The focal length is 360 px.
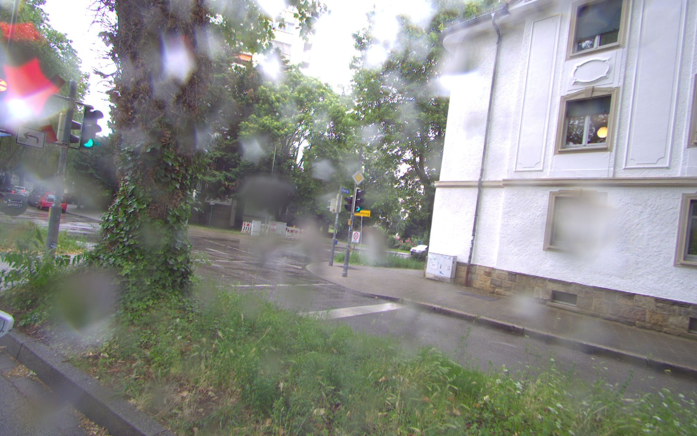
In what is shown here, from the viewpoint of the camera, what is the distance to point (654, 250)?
31.2 feet

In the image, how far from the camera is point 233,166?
117 ft

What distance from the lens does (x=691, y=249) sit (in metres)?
9.21

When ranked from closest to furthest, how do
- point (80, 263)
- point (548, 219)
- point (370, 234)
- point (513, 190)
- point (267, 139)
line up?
point (80, 263) < point (548, 219) < point (513, 190) < point (267, 139) < point (370, 234)

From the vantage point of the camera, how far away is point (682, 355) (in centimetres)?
701

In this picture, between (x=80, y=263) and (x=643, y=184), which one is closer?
(x=80, y=263)

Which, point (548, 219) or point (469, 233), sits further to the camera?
point (469, 233)

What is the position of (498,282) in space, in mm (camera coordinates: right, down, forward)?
(5120, 1822, 12307)

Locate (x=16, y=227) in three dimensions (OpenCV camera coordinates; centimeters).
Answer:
(-939, 1, 1007)

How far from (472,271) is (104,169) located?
4033 cm

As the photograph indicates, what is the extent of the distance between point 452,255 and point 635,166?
612cm

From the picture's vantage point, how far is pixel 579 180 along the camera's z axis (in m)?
10.8

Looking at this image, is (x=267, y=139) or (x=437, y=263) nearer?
(x=437, y=263)

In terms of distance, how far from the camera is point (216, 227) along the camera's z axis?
1481 inches

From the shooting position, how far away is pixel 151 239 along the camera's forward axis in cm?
417

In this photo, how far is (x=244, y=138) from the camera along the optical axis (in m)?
32.4

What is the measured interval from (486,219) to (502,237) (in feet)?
3.31

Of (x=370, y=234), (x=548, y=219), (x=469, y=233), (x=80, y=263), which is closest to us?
(x=80, y=263)

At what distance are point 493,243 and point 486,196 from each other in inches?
68.6

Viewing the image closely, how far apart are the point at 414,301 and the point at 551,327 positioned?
318 centimetres

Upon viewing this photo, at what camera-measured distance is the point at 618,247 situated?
10.1 metres

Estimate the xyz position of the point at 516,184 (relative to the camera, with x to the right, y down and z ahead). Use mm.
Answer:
(5701, -1434, 12253)

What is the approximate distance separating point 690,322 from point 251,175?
2995cm
